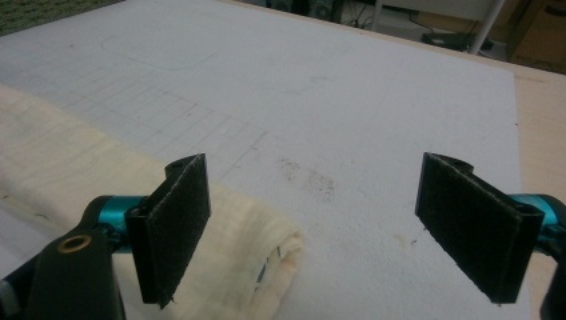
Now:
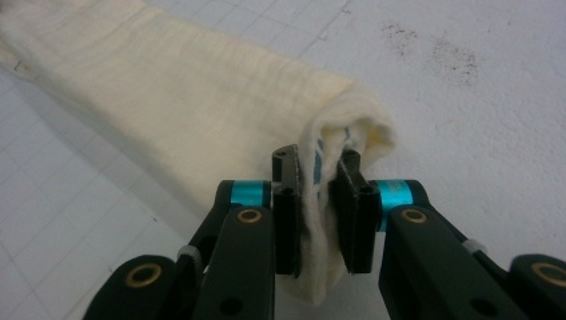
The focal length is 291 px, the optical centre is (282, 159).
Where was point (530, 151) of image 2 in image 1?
[362, 243]
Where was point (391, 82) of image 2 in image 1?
[282, 198]
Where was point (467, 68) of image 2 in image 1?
[328, 190]
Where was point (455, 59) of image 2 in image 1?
[321, 183]
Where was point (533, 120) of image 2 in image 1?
[363, 223]
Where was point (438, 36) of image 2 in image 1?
[311, 168]
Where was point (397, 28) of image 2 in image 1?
[286, 161]
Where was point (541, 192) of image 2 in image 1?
[367, 269]
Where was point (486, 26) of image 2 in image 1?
[339, 162]
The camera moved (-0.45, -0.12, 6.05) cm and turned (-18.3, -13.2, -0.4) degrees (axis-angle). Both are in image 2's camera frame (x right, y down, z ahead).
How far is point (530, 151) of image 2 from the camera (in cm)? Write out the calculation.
Same point in image 1: (362, 243)
Lens distortion: small
Corrected for the turn = (362, 243) rotated by (18.3, 13.2, 0.4) degrees = (435, 152)
Shift in x = 435 - 530 = -95 px
Pixels from centre = 435 - 282 = 153 px
Depth = (focal length * move right - pixels from centre * move ahead) / shift = (291 * (-0.45) - 153 * 6.05) / (-95) = (-130.95 - 925.65) / (-95) = -1056.6 / (-95) = 11.1 cm
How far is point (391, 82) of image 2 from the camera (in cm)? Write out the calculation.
Same point in image 1: (282, 198)
Lens distortion: small
Corrected for the turn = (282, 198) rotated by (18.3, 13.2, 0.4) degrees = (351, 104)
Shift in x = 351 - 391 = -40 px
Pixels from centre = 351 - 282 = 69 px
Depth = (focal length * move right - pixels from centre * move ahead) / shift = (291 * (-0.45) - 69 * 6.05) / (-40) = (-130.95 - 417.45) / (-40) = -548.4 / (-40) = 13.7 cm
